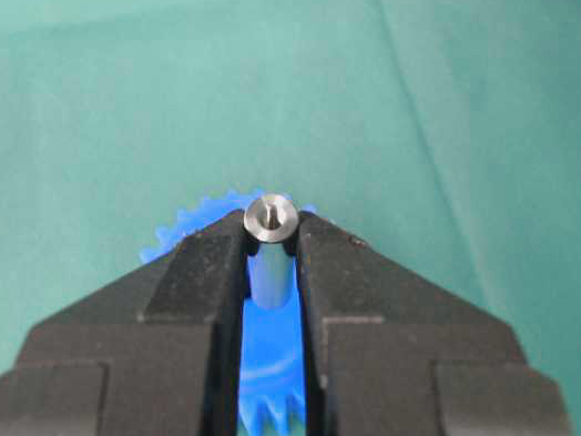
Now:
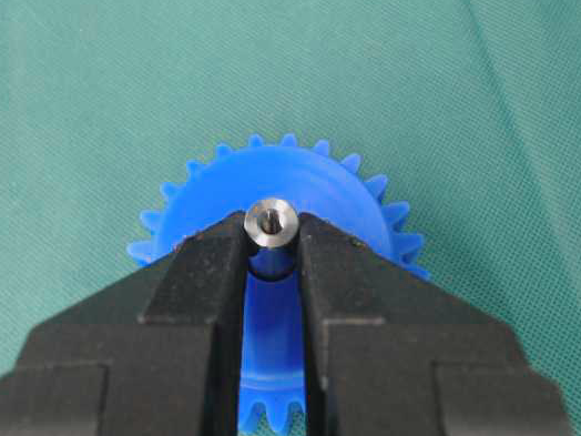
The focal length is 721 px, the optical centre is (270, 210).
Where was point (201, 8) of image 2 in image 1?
[191, 94]
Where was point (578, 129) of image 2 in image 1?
[495, 190]
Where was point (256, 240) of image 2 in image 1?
moved
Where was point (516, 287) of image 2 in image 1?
hidden
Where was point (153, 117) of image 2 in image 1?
[151, 181]
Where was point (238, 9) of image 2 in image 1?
[222, 95]
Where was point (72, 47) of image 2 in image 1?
[85, 125]
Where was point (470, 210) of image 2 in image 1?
[408, 255]
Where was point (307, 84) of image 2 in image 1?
[277, 155]
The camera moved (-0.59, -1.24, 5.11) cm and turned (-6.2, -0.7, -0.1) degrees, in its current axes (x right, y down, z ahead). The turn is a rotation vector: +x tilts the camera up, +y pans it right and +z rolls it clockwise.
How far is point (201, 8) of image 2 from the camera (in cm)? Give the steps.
In image 1: (191, 94)
Lens distortion: small
With the camera's turn undone = (191, 94) rotated by (6.2, 0.7, 0.1) degrees = (198, 12)
Shift in y = 12 - 8 = 4 px, too small to triangulate
Estimated depth ≈ 25.3 cm
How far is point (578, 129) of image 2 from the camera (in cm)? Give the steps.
In image 1: (495, 190)
Lens distortion: small
With the camera's turn undone = (495, 190) rotated by (6.2, 0.7, 0.1) degrees = (507, 112)
Shift in x = 507 - 578 = -71 px
Pixels from centre = 507 - 270 = 237 px
Depth = (focal length · move right - pixels from centre · move ahead) / shift = (721 · (-0.59) - 237 · 5.11) / (-71) = (-425.39 - 1211.07) / (-71) = -1636.46 / (-71) = 23.0 cm
